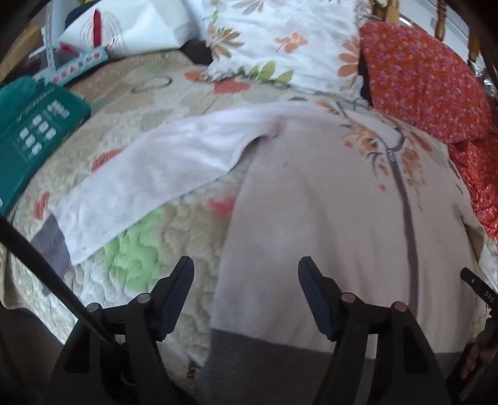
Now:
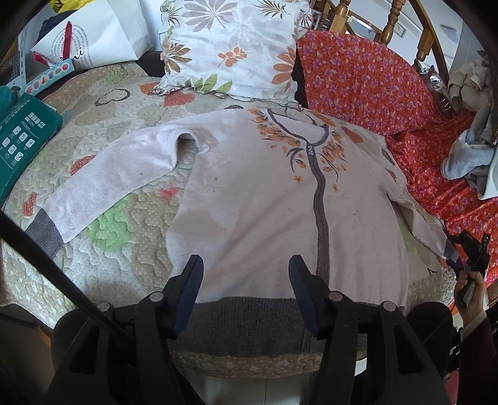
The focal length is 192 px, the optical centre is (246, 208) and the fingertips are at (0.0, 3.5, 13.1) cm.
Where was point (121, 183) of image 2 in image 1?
[153, 187]
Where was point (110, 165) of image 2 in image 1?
[141, 162]
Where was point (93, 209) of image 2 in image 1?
[112, 223]
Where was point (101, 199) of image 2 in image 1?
[124, 209]
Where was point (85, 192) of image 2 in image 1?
[104, 197]
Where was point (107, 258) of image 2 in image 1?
[127, 297]
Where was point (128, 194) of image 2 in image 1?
[162, 205]
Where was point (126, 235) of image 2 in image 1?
[155, 269]
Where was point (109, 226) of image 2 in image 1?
[132, 251]
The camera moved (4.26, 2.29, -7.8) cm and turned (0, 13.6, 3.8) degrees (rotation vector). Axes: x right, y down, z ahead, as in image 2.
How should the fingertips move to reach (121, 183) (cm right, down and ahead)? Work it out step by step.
In image 1: (153, 187)
Lens distortion: too large to triangulate
Depth ≈ 23.6 cm
Right of the camera ≈ -18.3 cm
Down from the camera ≈ -3.7 cm
Offset = (right, down, depth) - fingertips = (-18.3, -3.7, 23.6) - (0.0, 3.5, 13.1) = (-18.3, -7.2, 10.5) cm
If I closed now, would that point be between the fingertips? no
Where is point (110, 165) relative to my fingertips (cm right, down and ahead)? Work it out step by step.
In image 1: (141, 162)
Lens distortion: too large to triangulate
Depth ≈ 24.7 cm
Right of the camera ≈ -22.0 cm
Down from the camera ≈ -6.9 cm
Offset = (right, down, depth) - fingertips = (-22.0, -6.9, 24.7) - (0.0, 3.5, 13.1) = (-22.0, -10.4, 11.6) cm
If I closed now, would that point be between the fingertips? no
